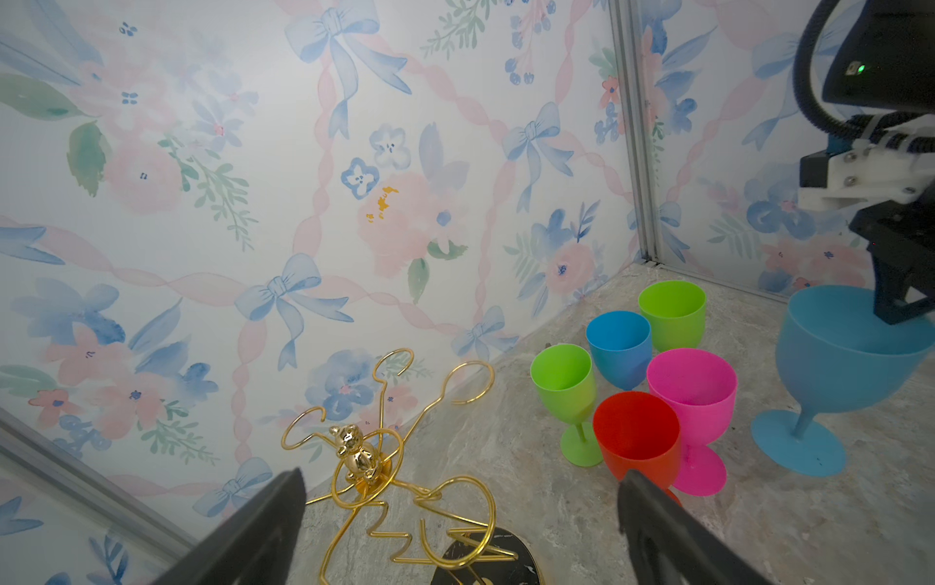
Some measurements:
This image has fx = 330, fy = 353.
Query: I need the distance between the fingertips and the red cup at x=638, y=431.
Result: 380 millimeters
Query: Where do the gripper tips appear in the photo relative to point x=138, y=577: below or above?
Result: above
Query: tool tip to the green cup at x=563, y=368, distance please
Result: 428 millimeters
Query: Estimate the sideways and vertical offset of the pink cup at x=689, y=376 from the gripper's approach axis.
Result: right 290 millimeters, down 173 millimeters
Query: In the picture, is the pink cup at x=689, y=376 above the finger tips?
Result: yes
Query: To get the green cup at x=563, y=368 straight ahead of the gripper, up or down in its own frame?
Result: down
